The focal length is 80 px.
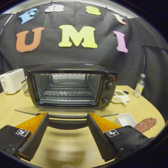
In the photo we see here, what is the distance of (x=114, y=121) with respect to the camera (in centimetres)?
24.2

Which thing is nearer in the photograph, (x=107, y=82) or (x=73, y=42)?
(x=107, y=82)

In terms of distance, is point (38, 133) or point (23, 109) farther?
point (23, 109)

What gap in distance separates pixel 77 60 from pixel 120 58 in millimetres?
454

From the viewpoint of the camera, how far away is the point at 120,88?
0.608 m

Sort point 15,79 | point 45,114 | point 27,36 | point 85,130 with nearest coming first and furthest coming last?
point 45,114
point 85,130
point 15,79
point 27,36

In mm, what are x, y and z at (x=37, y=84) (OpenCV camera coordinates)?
(-183, 3, 261)

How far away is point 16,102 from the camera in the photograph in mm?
278

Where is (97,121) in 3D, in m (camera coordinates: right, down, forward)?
(0.025, 0.070, 0.111)

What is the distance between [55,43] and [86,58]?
1.060ft

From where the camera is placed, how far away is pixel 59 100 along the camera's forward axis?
308 millimetres

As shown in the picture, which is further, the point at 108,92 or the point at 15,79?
the point at 15,79

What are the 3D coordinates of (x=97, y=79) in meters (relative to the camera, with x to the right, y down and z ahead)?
(0.057, -0.019, 0.304)

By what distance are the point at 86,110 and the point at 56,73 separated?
217 millimetres

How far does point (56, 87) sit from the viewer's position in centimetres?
41.3

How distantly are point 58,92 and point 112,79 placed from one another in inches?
10.33

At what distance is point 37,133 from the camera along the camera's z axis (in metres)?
0.061

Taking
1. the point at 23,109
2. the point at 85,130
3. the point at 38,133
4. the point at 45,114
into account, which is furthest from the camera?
the point at 23,109

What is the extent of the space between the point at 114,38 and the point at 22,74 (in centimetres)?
95.6

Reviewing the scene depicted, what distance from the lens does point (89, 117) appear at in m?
0.127

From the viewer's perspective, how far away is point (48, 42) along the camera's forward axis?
20.15 inches

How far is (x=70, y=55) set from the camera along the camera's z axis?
0.600 meters

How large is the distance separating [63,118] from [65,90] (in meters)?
0.270
